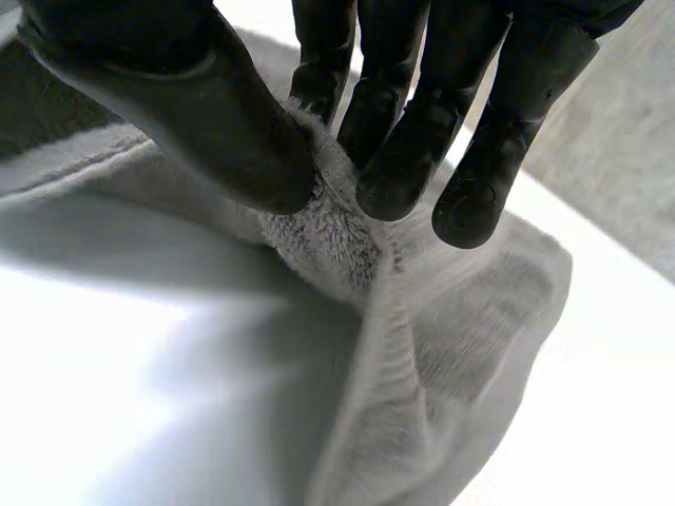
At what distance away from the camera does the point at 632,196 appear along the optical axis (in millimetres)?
554

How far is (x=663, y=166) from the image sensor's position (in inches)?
20.73

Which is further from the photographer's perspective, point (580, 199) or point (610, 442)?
point (580, 199)

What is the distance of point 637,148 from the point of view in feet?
1.78

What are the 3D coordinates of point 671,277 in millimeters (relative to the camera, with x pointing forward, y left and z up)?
(537, -441, -37)

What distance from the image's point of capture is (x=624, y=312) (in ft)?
1.38

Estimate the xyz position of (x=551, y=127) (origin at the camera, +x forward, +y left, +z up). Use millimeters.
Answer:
(611, -322, 182)

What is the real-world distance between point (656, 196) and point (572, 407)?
1.299ft

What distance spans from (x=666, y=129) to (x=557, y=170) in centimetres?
13.3

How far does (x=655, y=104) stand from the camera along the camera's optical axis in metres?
0.52

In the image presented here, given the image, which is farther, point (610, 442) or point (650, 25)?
point (650, 25)

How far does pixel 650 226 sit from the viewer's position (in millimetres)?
544

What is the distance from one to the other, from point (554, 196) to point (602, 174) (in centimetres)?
6.7

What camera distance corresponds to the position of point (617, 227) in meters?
0.57

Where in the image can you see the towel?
(444,347)

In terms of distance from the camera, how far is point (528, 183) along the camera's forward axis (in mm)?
613

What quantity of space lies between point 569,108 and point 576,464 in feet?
1.67
